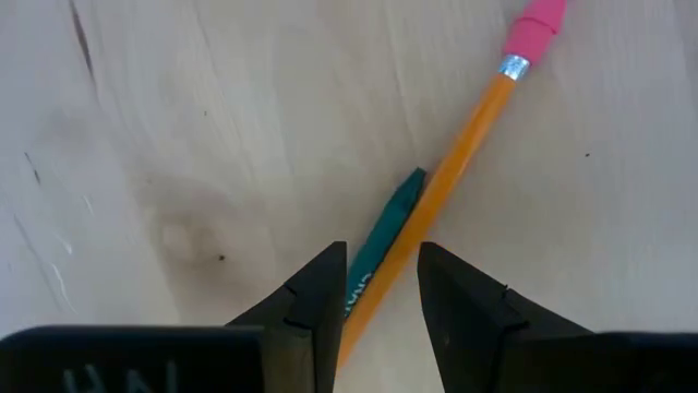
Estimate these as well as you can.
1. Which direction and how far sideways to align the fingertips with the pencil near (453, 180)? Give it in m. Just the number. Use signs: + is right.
+0.023
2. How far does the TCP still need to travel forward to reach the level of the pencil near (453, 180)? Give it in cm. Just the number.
1.3
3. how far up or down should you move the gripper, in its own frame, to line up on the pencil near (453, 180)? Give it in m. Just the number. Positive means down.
-0.022
